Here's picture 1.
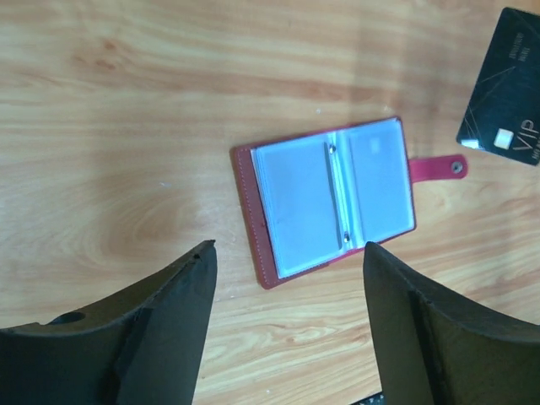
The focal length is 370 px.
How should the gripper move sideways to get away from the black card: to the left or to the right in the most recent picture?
left
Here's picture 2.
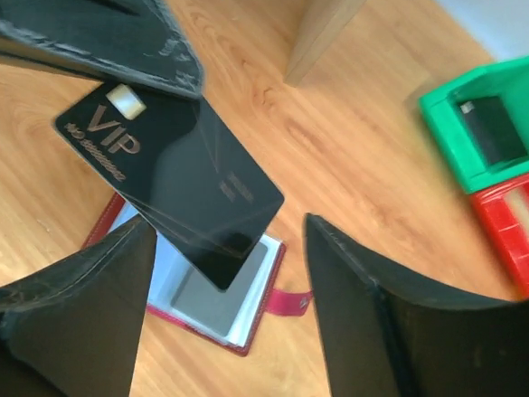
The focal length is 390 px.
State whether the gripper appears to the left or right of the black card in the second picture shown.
right
